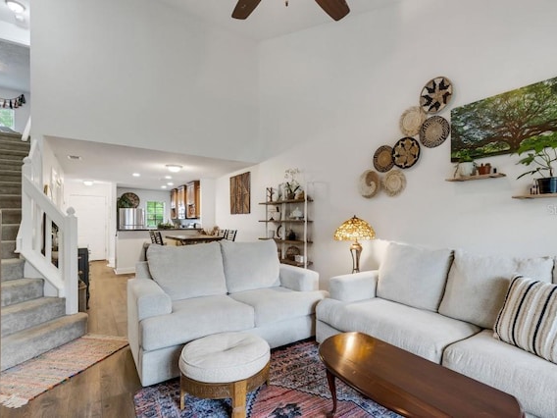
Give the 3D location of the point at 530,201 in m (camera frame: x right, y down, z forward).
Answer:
(1.95, -0.06, 2.23)

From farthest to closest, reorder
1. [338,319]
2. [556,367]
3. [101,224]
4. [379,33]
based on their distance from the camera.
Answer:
[101,224], [379,33], [338,319], [556,367]

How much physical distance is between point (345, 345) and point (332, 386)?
0.76 ft

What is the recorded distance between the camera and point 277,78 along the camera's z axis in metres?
4.88

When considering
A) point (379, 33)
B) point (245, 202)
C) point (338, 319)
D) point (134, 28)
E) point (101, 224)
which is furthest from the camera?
point (101, 224)

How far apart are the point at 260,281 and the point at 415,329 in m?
1.60

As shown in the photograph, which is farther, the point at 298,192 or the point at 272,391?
the point at 298,192

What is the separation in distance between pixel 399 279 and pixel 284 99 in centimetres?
333

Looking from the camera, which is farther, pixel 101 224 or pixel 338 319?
pixel 101 224

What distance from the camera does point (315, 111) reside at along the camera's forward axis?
4.21 metres

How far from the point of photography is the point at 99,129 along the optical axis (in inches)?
158

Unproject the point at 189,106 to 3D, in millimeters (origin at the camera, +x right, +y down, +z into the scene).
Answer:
(-1342, -1562, 4626)

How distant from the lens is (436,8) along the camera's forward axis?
2846mm

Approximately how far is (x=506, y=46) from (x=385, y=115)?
118 cm

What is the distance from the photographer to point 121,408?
1901mm

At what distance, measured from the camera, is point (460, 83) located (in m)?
2.67

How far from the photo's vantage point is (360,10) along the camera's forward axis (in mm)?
3528

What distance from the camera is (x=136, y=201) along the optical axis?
375 inches

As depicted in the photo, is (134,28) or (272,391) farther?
(134,28)

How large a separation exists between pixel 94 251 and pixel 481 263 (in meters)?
9.24

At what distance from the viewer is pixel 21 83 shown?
705 cm

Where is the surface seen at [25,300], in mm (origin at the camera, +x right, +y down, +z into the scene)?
(-2391, 870, 2955)

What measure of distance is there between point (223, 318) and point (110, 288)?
12.3 ft
